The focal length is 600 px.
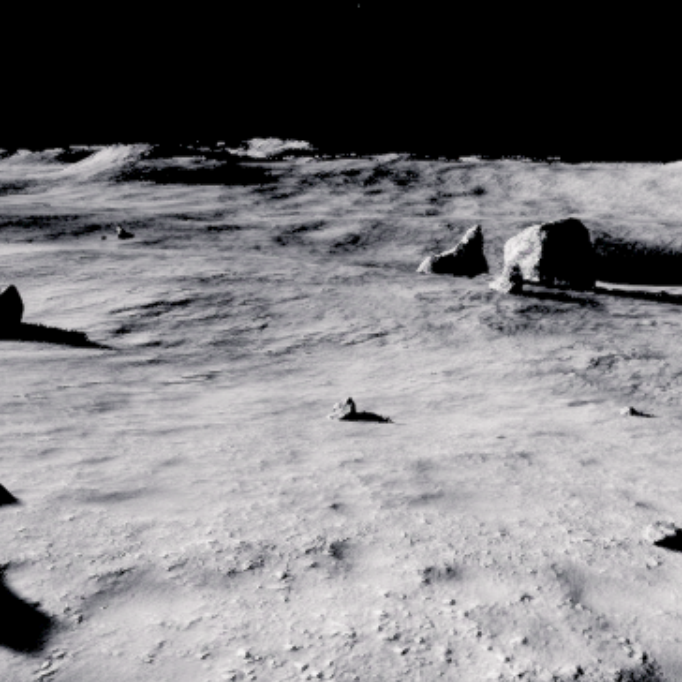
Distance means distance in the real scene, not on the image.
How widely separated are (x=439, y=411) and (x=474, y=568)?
9691 mm

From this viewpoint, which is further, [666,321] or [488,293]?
[488,293]

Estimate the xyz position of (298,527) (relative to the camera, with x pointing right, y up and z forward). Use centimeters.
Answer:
(-51, -209, 704)

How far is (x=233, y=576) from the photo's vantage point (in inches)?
223

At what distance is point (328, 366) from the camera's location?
21.8m

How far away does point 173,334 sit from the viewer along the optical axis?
2687 cm

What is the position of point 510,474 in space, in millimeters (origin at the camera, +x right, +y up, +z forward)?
(2623, -2074, 10067)

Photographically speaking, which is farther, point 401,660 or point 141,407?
point 141,407

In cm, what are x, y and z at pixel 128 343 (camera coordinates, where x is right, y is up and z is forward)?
(-903, -10, 2467)

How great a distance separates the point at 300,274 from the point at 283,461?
129 feet

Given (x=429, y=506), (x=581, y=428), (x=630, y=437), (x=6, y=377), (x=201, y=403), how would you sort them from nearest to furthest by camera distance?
(x=429, y=506) < (x=630, y=437) < (x=581, y=428) < (x=201, y=403) < (x=6, y=377)

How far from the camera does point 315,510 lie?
7679 millimetres

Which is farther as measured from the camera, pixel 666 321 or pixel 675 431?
pixel 666 321

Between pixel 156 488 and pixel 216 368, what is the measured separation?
41.6 feet

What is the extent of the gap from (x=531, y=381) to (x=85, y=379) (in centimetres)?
1399

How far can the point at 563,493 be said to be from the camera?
9157mm

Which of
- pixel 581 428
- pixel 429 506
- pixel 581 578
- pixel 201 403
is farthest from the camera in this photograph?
pixel 201 403

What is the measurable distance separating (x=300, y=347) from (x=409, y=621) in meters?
20.5

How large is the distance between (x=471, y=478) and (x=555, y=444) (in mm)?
3319

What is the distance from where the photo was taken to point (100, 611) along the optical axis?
483cm

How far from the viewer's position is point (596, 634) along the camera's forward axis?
5.07 metres

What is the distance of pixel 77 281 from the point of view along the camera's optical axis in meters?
40.4

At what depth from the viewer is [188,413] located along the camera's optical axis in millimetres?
14277
